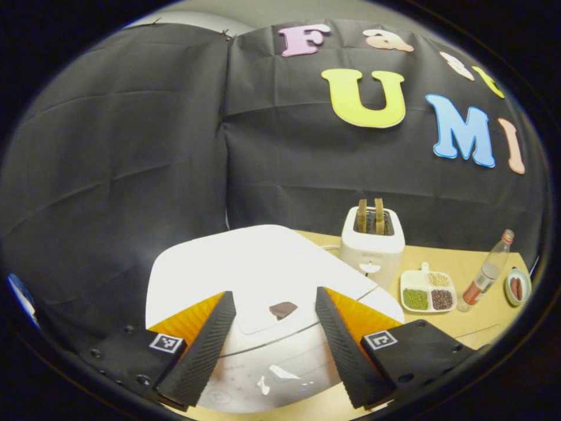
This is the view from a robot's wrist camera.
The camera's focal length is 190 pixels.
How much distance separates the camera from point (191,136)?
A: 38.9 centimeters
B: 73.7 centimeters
B

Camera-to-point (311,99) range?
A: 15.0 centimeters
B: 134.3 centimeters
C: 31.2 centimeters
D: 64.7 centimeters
D

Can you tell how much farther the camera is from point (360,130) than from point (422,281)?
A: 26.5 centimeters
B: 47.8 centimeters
A

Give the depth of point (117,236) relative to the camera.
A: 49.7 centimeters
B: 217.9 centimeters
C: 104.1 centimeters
A

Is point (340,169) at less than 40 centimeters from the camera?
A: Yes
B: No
B

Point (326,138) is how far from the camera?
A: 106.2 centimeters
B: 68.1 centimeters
B

